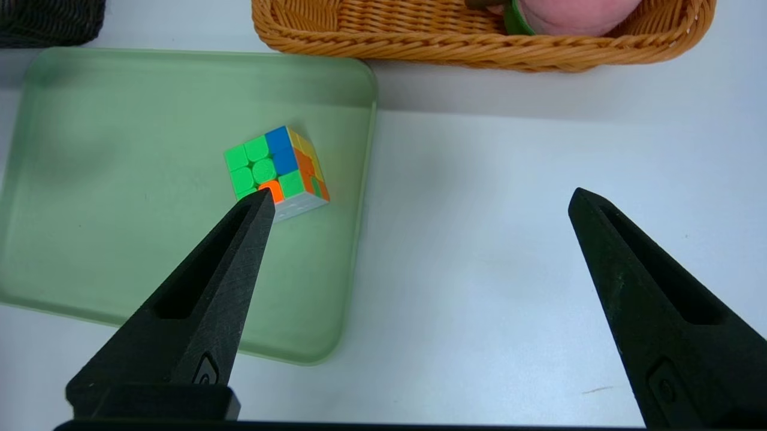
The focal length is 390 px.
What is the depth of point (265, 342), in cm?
33.7
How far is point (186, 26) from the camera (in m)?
0.39
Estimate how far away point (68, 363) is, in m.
0.37
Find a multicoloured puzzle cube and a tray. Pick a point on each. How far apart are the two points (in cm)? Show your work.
Multicoloured puzzle cube: at (272, 162), depth ≈ 29.2 cm
Tray: at (134, 115), depth ≈ 38.8 cm
Gap across the image ≈ 17.9 cm
Depth gap = 38.8 - 29.2 = 9.6 cm
Distance = √(gap across the image² + depth gap²) = √(17.9² + 9.6²) = 20.3 cm
